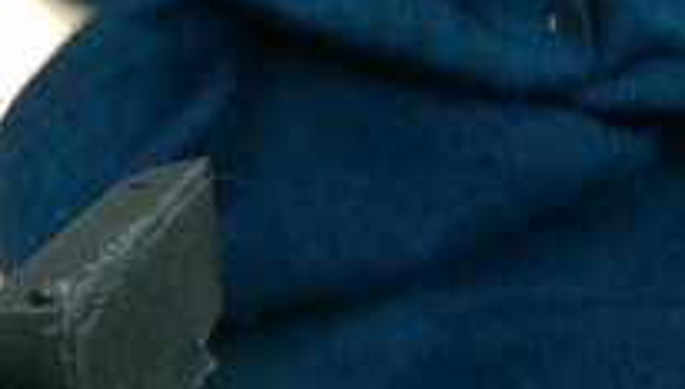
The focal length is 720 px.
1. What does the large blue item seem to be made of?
It seems to be made of soft fabric.
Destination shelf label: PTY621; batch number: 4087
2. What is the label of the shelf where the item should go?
PTY621
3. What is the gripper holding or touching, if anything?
No clear grip or contact can be seen
4. What depth does the camera see the garment at column 430, row 134 at, in cm?
16.7
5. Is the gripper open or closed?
Can't tell, only one finger is in view
